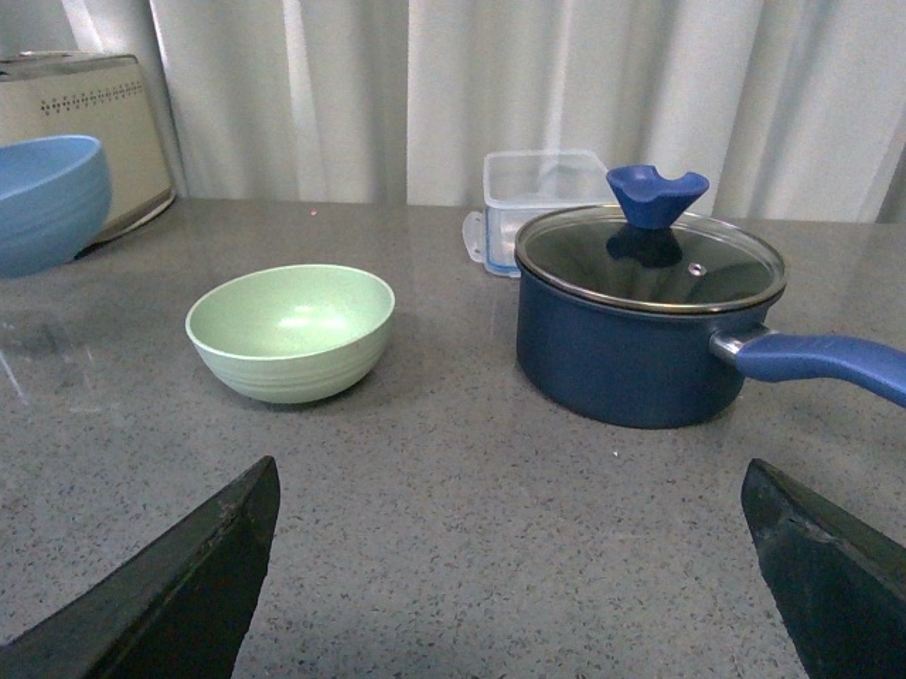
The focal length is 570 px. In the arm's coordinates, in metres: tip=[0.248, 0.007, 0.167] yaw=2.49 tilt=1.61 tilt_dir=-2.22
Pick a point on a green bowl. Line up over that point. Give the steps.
Green bowl: pixel (288, 333)
Going straight down, the gripper lands: below the image
Gap right in the image ≈ -0.135 m
Gap up in the image ≈ 0.293 m
Image right, in the arm's axes = (cos(yaw), sin(yaw)) = (cos(2.49), sin(2.49)) = (-0.795, 0.606)
Image up, in the arm's axes = (-sin(yaw), cos(yaw)) = (-0.606, -0.795)
Move = gap right * image right + gap up * image up = -0.135 * (-0.795, 0.606) + 0.293 * (-0.606, -0.795) = (-0.070, -0.315) m
Target = tip + move = (0.248, 0.007) + (-0.070, -0.315) = (0.178, -0.308) m
Distance to move = sqrt((-0.070)^2 + (-0.315)^2) = 0.323 m
Lined up already (within 0.02 m)? 0.323 >= 0.02, so no
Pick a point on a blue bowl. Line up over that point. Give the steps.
Blue bowl: pixel (54, 177)
Going straight down, the gripper lands: below the image
Gap right in the image ≈ -0.255 m
Gap up in the image ≈ 0.271 m
Image right, in the arm's axes = (cos(yaw), sin(yaw)) = (cos(2.49), sin(2.49)) = (-0.795, 0.606)
Image up, in the arm's axes = (-sin(yaw), cos(yaw)) = (-0.606, -0.795)
Move = gap right * image right + gap up * image up = -0.255 * (-0.795, 0.606) + 0.271 * (-0.606, -0.795) = (0.038, -0.370) m
Target = tip + move = (0.248, 0.007) + (0.038, -0.370) = (0.286, -0.363) m
Distance to move = sqrt(0.038^2 + (-0.370)^2) = 0.372 m
Lined up already (within 0.02 m)? 0.372 >= 0.02, so no
